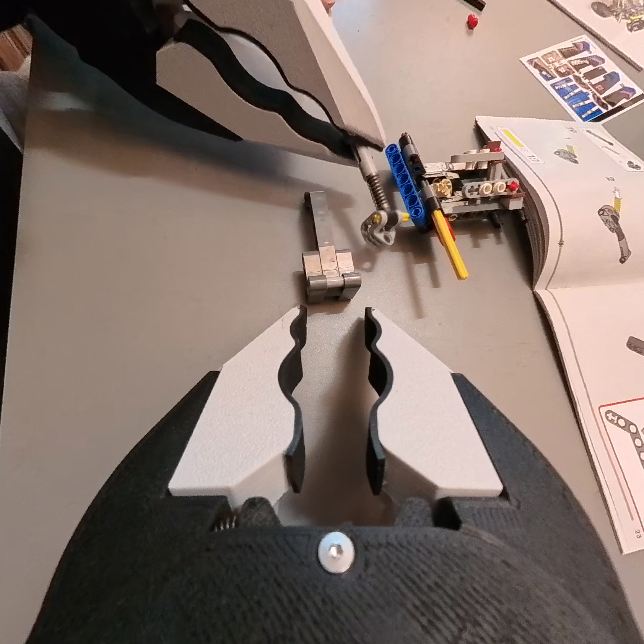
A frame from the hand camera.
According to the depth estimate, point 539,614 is 1.6 inches from the camera.
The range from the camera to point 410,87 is 8.7 inches.
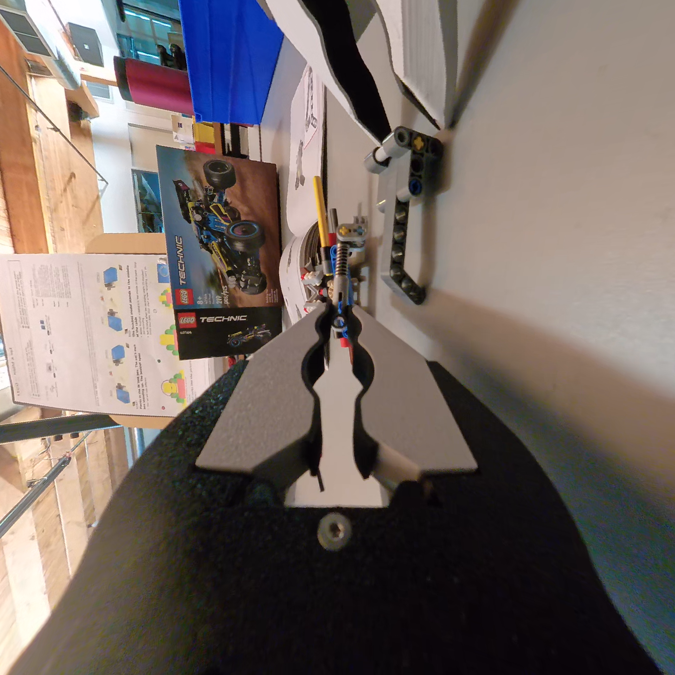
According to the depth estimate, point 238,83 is 15.0 inches from the camera.
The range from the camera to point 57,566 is 164.8 inches.
